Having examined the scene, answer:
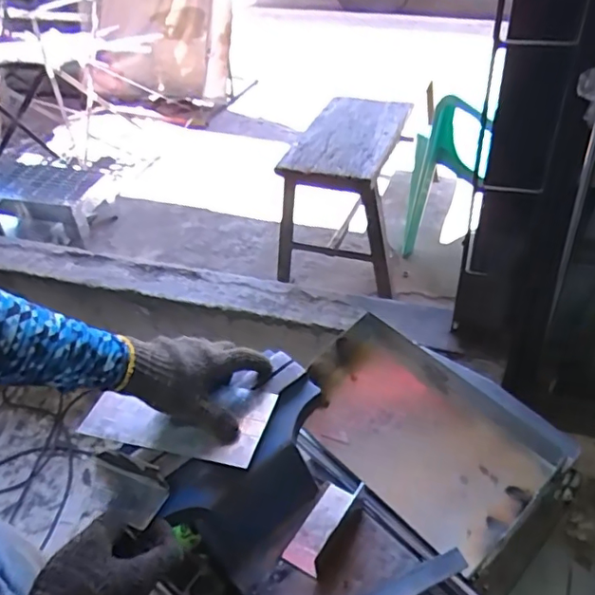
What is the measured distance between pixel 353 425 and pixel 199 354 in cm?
34.4

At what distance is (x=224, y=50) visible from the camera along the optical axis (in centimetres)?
235.8

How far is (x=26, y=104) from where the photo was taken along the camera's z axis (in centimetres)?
224.4

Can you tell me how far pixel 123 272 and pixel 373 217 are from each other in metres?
0.683

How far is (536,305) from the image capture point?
118.5cm

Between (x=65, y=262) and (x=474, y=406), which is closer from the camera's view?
(x=474, y=406)

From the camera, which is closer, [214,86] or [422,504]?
[422,504]

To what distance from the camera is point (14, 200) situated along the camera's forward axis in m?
1.766

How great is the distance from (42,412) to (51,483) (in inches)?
9.99

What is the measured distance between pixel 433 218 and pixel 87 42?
4.462ft

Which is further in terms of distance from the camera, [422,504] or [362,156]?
[362,156]

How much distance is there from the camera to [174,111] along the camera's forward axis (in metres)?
2.417

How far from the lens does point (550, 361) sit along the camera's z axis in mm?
1256

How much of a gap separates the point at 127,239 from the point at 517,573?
150.4cm

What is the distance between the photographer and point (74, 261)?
156.6 cm

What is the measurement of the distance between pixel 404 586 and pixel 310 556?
0.104m

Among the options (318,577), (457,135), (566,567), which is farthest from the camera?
(457,135)

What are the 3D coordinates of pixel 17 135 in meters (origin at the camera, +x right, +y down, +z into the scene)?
(-1.088, -0.629, 2.276)

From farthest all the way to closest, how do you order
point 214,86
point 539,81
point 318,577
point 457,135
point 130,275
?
point 214,86 → point 130,275 → point 457,135 → point 539,81 → point 318,577

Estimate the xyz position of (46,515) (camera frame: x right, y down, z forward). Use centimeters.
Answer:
(-62.7, 55.3, 139.6)

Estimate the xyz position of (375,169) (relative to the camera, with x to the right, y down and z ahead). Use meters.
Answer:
(0.186, -0.299, 1.298)

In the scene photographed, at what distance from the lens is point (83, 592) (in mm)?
440

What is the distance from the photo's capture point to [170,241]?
1788 mm
